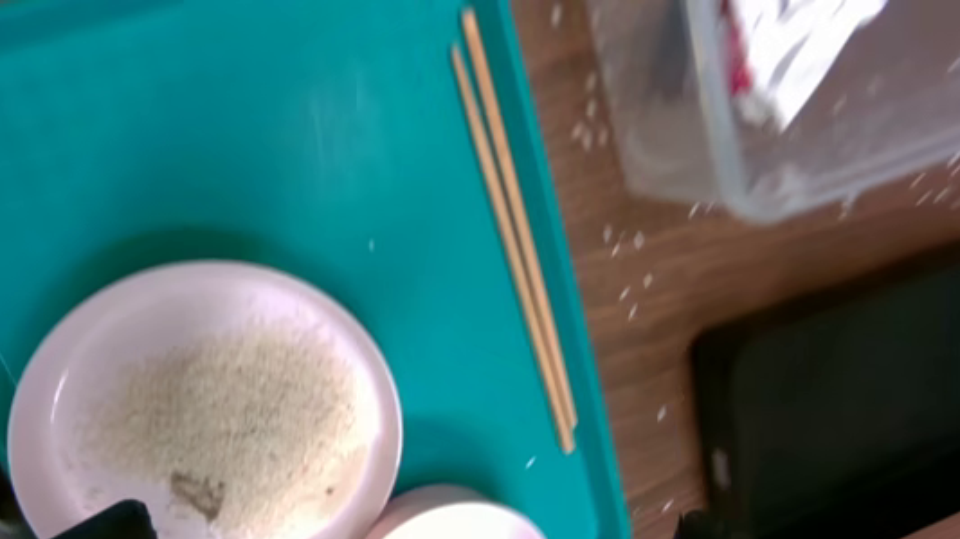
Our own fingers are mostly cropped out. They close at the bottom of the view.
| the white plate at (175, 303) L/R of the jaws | left |
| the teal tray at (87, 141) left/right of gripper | left |
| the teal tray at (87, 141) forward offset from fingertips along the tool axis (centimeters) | 20.5 |
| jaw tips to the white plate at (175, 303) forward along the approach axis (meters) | 0.186 |
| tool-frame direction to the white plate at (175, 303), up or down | down |
